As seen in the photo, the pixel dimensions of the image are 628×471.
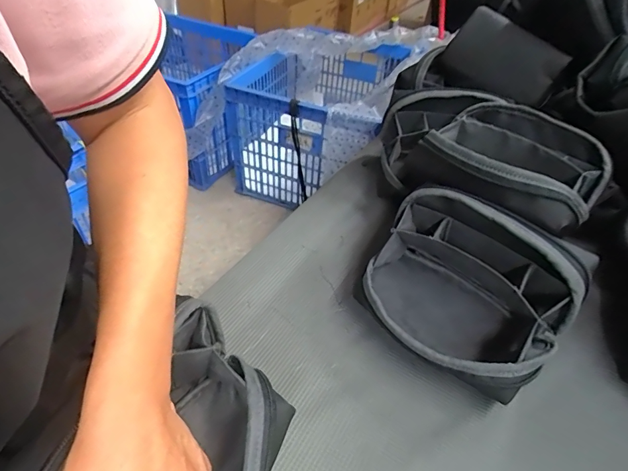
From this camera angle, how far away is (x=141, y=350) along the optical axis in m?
0.211

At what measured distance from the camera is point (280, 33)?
1879 mm

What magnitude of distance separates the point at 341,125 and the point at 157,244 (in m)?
1.354

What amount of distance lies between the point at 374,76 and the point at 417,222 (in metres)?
2.527

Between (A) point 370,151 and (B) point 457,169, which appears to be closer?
(B) point 457,169

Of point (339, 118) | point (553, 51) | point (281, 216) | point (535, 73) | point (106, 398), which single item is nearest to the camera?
point (106, 398)

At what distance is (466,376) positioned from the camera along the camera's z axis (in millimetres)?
303

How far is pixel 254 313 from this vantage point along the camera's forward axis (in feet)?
1.266

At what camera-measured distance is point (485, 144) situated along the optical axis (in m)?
0.429

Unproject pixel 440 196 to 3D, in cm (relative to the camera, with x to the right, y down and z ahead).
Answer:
(11.6, -3.6, 35.8)

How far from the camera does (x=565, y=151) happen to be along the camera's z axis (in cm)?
40.1

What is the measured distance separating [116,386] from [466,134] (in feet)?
1.343

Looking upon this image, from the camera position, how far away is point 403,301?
386mm

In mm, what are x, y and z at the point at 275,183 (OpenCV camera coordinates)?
(-182, -249, 1855)

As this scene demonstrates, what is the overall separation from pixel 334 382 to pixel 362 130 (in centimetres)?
125.4

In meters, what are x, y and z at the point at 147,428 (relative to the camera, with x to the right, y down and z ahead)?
(-0.086, 0.100, 0.200)

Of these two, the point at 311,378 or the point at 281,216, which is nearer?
the point at 311,378

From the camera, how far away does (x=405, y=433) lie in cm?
31.0

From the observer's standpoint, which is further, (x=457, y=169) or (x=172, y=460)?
(x=457, y=169)

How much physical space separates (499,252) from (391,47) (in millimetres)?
2548

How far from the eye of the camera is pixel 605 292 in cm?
41.7

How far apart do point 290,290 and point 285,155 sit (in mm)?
1390

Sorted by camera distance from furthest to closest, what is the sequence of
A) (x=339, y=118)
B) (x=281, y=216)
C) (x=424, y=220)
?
1. (x=281, y=216)
2. (x=339, y=118)
3. (x=424, y=220)
